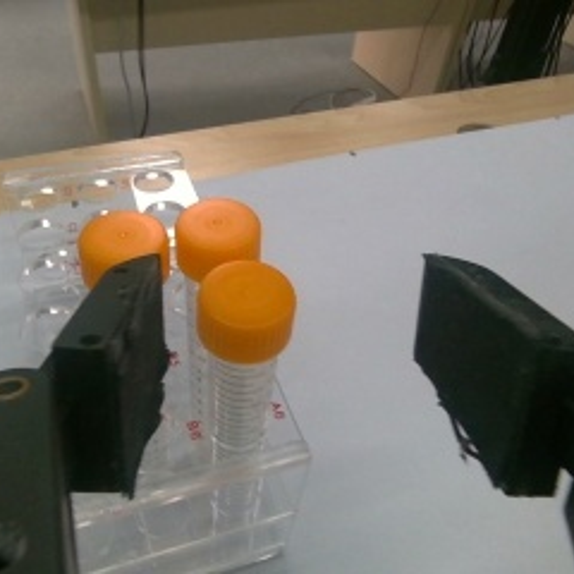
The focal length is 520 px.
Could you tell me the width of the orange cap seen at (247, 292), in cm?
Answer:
2.0 cm
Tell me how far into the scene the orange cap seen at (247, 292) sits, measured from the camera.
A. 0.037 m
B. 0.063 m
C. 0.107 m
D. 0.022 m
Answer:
C
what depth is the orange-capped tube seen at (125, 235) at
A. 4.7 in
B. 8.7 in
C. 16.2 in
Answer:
A
